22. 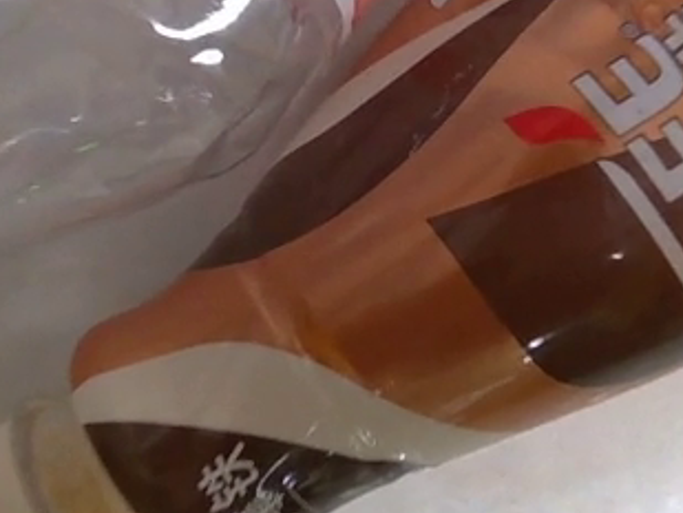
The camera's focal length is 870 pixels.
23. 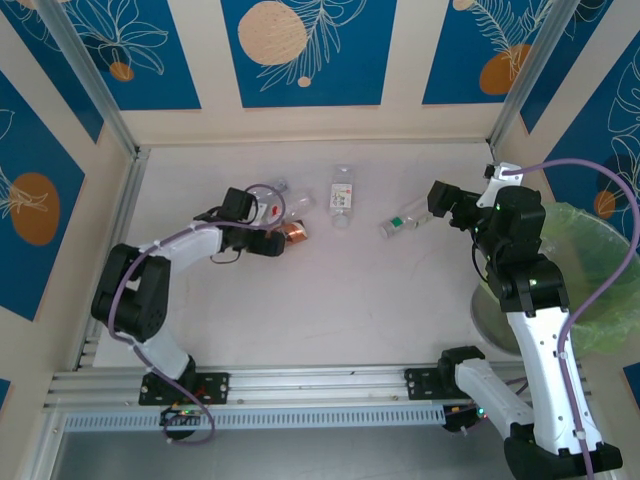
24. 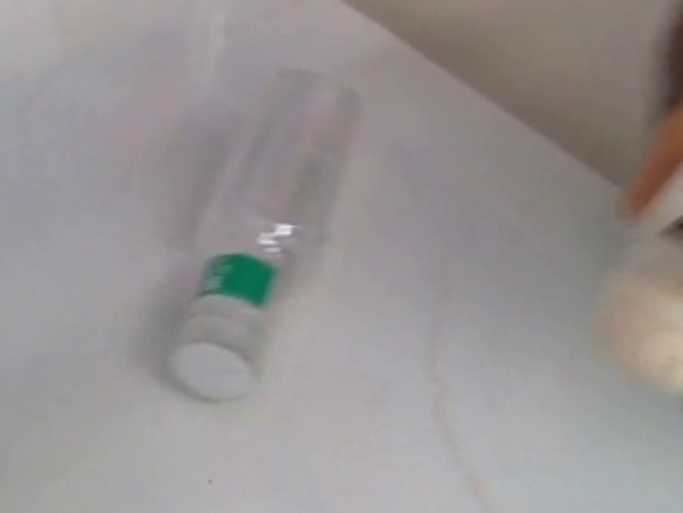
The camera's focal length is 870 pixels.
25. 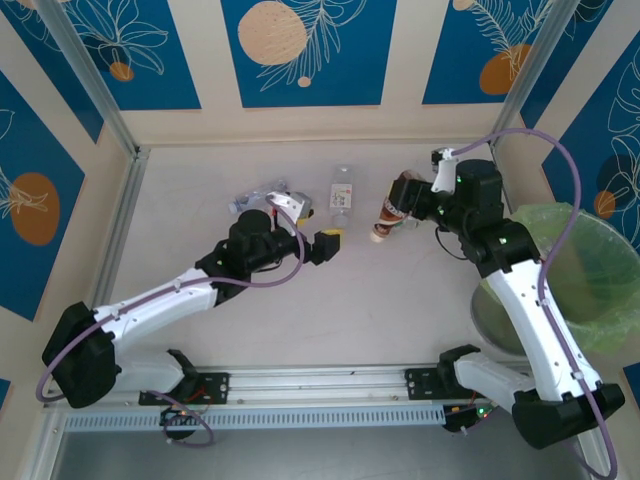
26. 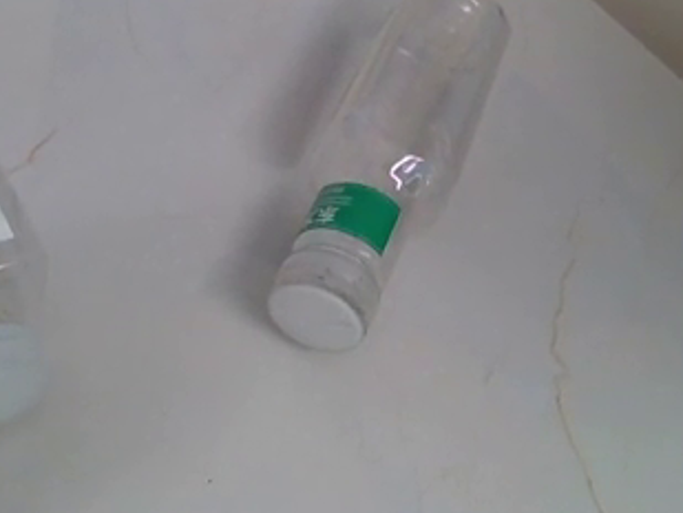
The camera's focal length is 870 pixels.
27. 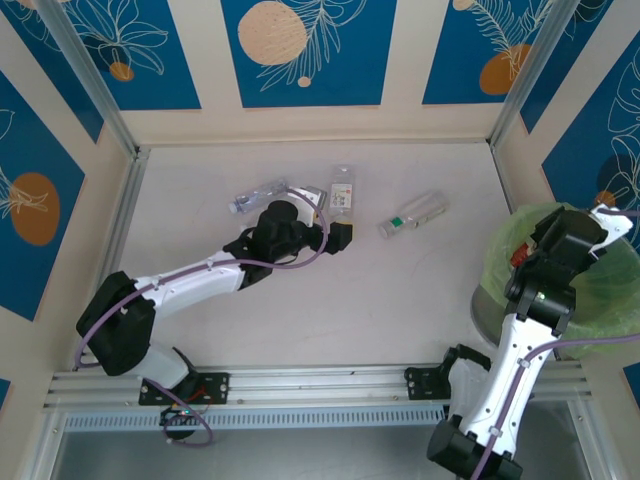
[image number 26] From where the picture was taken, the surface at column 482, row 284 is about 409 mm away.
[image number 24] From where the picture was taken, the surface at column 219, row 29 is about 638 mm away.
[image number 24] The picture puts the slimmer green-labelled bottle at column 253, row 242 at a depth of 420 mm.
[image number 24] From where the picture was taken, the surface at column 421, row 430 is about 435 mm away.
